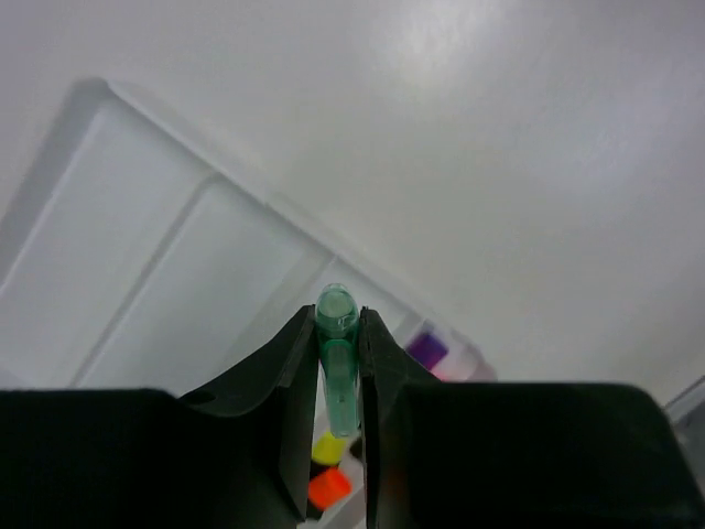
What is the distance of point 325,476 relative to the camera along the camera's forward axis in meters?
0.360

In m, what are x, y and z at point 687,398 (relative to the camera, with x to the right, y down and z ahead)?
(0.291, 0.117, 0.375)

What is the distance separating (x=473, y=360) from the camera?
361 mm

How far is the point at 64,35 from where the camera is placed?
0.289 meters

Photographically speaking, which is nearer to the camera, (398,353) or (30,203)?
(398,353)

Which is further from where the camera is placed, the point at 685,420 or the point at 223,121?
the point at 685,420

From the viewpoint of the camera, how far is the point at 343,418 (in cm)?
14.0

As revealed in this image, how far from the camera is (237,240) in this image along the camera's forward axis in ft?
1.076

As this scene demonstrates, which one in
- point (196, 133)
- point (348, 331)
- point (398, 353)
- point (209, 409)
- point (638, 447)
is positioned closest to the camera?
point (638, 447)

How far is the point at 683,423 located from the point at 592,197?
22.5cm

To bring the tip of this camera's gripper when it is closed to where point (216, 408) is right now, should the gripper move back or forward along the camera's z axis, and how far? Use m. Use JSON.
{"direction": "back", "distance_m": 0.084}

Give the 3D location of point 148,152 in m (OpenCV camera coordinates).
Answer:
(-0.150, -0.081, 0.308)

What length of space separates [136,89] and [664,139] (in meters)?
0.375

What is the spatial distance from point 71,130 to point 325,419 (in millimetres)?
294

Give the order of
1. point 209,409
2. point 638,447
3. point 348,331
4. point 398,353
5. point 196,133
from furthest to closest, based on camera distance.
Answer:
point 196,133 → point 348,331 → point 398,353 → point 209,409 → point 638,447

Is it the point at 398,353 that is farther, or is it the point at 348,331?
the point at 348,331

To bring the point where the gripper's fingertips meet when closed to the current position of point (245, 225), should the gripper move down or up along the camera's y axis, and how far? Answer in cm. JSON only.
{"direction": "up", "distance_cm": 4.8}

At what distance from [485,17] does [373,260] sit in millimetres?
185

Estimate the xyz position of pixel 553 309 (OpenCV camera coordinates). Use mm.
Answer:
(160, 36, 350)

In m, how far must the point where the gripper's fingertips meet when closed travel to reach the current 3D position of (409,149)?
0.198

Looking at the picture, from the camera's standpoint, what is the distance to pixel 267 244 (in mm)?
329

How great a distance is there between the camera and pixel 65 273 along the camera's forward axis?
335mm

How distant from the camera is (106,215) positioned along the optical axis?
0.322 meters

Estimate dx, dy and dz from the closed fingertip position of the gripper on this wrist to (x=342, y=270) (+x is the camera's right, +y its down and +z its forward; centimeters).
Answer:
(-0.5, -1.4, 18.6)

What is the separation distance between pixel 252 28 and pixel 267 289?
0.186 meters

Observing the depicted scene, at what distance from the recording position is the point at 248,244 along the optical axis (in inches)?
12.93

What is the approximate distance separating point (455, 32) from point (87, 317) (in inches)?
13.84
